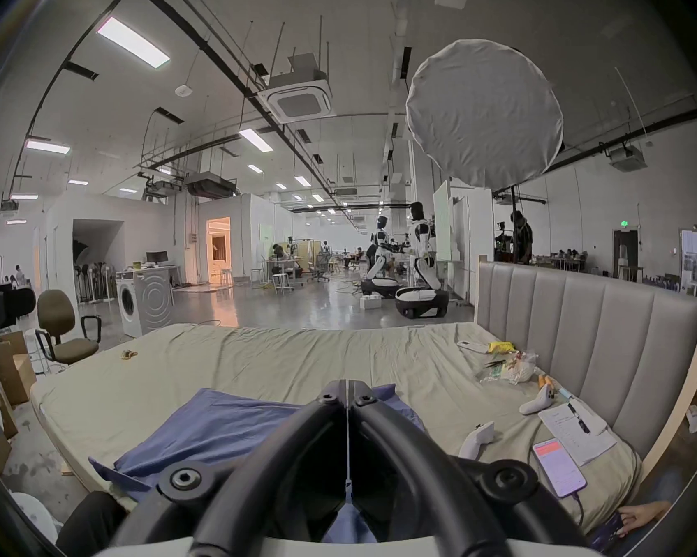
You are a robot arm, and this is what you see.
> From where this photo was taken, how far away is the spot at pixel 322,136?
A. 19.9ft B. 41.8ft
A
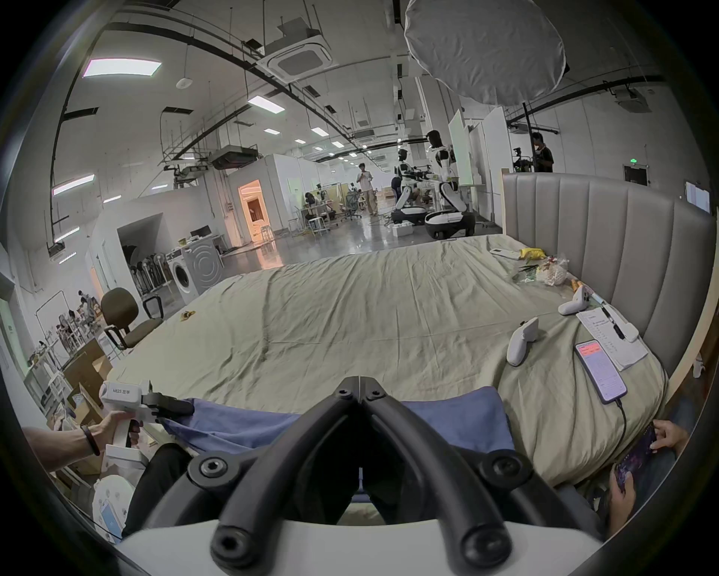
> From where this photo was taken, how far away is the spot at pixel 175,322?
A. 1.7ft B. 2.8ft C. 7.4ft D. 4.5ft
B
